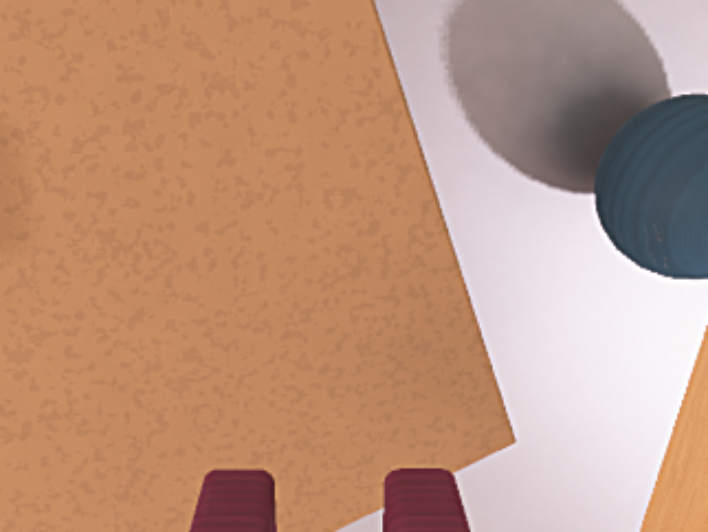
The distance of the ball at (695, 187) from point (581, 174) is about 3.9 centimetres.
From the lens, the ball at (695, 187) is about 18.3 centimetres away.
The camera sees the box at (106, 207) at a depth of 12.7 centimetres.
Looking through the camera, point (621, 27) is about 20.3 centimetres away.
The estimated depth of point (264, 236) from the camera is 13.7 centimetres.
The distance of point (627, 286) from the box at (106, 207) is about 16.2 centimetres.
